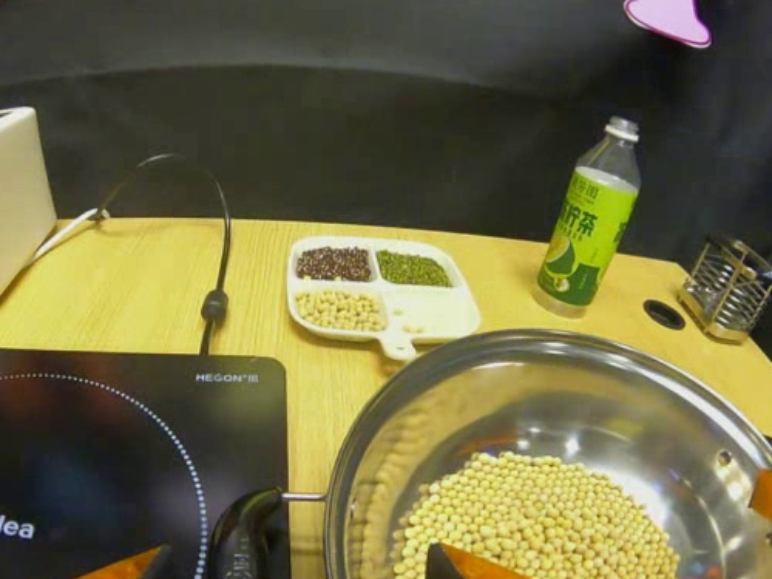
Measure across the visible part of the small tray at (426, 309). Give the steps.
Actual span ≈ 15.1 cm
Opposite edges: (287, 292), (476, 305)
Span in pixels = √((476 - 287)² + (305 - 292)²) = 189 px
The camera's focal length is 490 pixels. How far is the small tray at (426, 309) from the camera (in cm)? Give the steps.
Distance = focal length · actual span / span in pixels = 490 · 15.1 / 189 = 39.1 cm
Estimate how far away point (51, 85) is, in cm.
44.0
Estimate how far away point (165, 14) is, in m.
0.402
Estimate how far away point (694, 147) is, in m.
0.499
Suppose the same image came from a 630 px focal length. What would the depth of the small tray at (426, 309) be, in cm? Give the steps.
Distance = focal length · actual span / span in pixels = 630 · 15.1 / 189 = 50.3 cm
